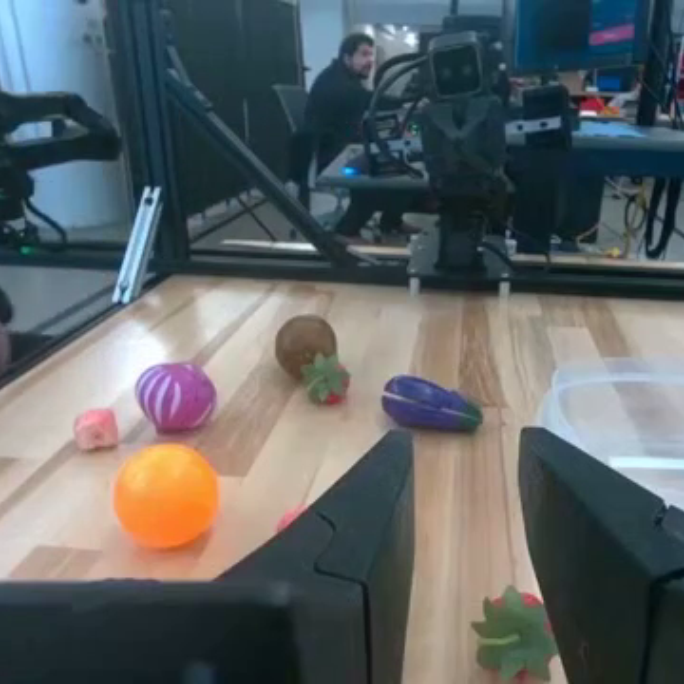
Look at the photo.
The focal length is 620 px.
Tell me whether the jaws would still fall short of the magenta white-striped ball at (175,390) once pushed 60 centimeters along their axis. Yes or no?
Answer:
No.
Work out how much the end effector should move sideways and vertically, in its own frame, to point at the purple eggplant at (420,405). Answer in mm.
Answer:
3 millimeters to the left; 138 millimeters down.
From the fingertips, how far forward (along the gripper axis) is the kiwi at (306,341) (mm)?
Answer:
Around 375 millimeters.
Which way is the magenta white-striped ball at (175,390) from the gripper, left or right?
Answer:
Left.
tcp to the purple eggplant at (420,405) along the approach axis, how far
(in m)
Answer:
Around 0.301 meters.
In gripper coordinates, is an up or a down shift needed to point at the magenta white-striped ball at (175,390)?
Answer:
Down.
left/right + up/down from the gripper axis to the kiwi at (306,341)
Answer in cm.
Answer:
9.5 centimeters to the left; 11.6 centimeters down.
